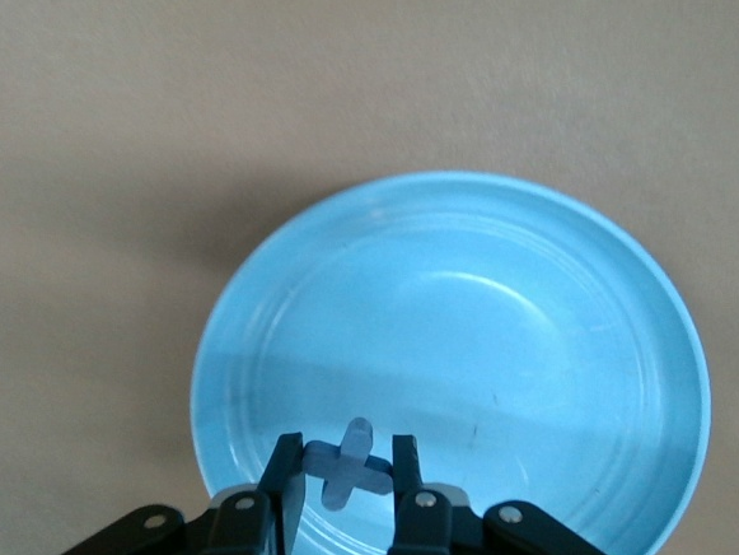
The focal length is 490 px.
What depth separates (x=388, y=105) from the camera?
0.188 m

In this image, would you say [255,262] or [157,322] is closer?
[255,262]

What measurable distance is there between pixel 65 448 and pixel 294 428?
112mm

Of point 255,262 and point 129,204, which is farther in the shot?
point 129,204

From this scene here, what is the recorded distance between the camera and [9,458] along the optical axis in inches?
9.13

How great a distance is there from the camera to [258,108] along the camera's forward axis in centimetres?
19.2

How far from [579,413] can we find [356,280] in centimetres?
10.6

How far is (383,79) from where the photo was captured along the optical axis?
0.610 feet

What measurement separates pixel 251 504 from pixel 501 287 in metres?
0.121

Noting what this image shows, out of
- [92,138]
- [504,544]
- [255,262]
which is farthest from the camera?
[92,138]

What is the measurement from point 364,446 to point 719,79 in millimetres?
180

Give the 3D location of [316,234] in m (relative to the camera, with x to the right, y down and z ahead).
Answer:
(-0.020, -0.016, 0.183)

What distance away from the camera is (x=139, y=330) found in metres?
0.214

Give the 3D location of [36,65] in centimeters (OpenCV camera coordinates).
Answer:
(-13.1, -8.3, 19.5)

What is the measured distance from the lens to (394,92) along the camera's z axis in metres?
0.187

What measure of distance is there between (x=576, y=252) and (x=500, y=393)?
6.5cm

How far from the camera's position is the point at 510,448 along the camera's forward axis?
205mm

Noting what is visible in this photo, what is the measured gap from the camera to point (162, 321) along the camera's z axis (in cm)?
21.2

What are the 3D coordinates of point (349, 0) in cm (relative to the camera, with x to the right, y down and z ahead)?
(-0.7, -10.2, 18.1)

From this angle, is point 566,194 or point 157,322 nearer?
point 566,194

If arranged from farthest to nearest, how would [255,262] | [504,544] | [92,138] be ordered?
[92,138] > [255,262] > [504,544]

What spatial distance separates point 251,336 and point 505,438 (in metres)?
0.113

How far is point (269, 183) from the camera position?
197mm
